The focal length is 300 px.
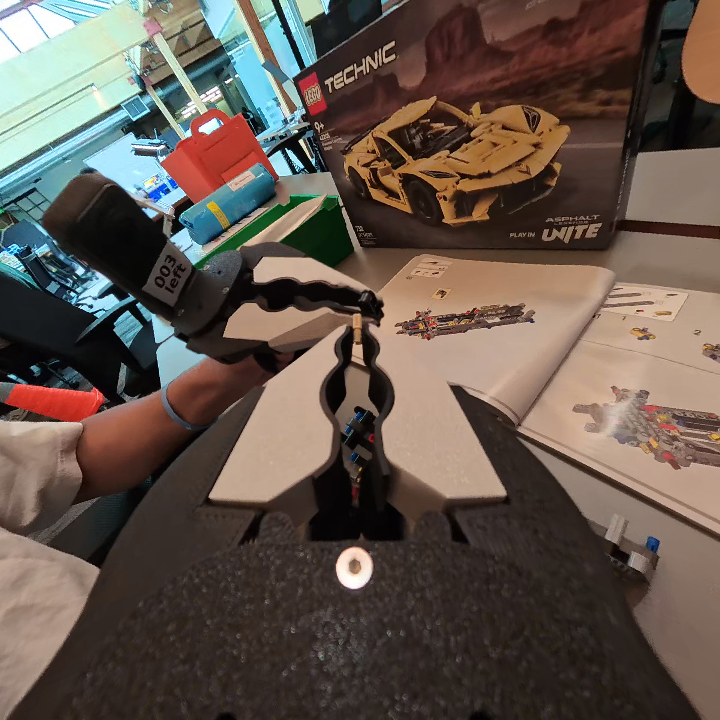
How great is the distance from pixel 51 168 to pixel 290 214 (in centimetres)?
690.7

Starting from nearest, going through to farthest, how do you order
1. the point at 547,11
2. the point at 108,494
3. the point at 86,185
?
the point at 86,185 → the point at 547,11 → the point at 108,494

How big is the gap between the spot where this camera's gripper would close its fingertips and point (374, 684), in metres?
0.13

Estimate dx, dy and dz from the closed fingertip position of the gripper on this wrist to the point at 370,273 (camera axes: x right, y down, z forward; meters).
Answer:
(0.018, -0.131, 0.358)

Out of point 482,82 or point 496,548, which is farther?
point 482,82

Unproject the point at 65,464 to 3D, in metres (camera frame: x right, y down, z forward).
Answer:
(-0.342, 0.122, 0.351)

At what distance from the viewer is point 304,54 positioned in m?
4.24

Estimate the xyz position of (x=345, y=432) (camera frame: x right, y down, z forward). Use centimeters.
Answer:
(-1.5, 7.6, 31.8)

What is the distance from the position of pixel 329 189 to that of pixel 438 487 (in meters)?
1.03

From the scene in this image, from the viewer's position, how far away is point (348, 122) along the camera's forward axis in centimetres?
41.0

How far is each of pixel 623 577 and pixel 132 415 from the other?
0.47 metres

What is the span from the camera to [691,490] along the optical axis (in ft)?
0.59

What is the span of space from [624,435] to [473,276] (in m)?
0.24

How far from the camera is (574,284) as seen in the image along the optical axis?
30.3cm

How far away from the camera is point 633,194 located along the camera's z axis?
37.2cm

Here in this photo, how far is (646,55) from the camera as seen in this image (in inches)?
9.09

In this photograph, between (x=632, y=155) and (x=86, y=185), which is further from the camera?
(x=632, y=155)

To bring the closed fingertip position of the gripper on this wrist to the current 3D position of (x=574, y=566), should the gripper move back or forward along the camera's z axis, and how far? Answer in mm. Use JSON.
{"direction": "back", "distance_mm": 99}

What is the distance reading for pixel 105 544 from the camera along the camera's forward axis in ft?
1.26

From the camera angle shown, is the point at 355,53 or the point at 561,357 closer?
the point at 561,357

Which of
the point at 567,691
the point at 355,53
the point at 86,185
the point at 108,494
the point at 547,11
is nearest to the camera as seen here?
the point at 567,691

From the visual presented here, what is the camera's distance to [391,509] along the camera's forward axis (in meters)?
0.24

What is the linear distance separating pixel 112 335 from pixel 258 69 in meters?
5.59

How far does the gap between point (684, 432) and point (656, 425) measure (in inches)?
0.54

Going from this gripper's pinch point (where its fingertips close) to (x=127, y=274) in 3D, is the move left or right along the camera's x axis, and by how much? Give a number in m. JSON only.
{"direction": "left", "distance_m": 0.142}

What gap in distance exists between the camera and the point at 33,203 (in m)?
4.77

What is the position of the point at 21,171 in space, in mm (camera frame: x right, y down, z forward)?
(-5109, -2847, 4555)
